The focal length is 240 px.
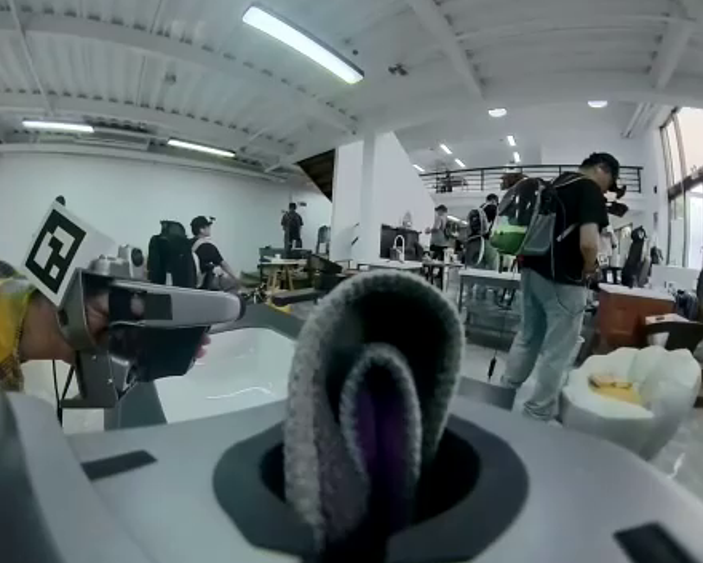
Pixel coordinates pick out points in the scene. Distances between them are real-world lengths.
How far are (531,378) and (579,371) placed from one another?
1.570 feet

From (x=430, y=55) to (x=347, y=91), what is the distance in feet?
3.886

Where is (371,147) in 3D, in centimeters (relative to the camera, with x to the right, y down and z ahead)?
(26.1, -192.3, 317.8)

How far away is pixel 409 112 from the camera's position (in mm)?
2696

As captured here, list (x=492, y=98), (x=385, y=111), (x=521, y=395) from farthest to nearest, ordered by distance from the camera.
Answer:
(x=385, y=111) → (x=492, y=98) → (x=521, y=395)

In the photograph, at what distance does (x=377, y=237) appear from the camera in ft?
11.091

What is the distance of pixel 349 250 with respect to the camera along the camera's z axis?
4252 millimetres

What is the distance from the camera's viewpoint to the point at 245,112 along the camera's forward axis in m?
3.098

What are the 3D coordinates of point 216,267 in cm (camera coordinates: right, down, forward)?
(-151.0, -13.9, 254.8)

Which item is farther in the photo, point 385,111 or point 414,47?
point 385,111

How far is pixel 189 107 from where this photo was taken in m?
2.789

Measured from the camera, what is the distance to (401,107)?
9.024 feet

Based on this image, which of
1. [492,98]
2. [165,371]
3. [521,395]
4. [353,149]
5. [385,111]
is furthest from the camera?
[353,149]

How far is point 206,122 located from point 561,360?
5219 millimetres

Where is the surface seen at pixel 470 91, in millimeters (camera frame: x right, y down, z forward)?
(1252, -2062, 1989)

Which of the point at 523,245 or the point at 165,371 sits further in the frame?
the point at 523,245

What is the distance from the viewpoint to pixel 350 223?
13.783 feet

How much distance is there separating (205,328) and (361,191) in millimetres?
3395

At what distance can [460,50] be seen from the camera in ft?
4.958

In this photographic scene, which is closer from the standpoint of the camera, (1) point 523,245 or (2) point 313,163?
(1) point 523,245

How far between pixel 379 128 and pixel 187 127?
3.095 meters

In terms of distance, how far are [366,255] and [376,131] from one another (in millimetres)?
1816

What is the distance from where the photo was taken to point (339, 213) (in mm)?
4096
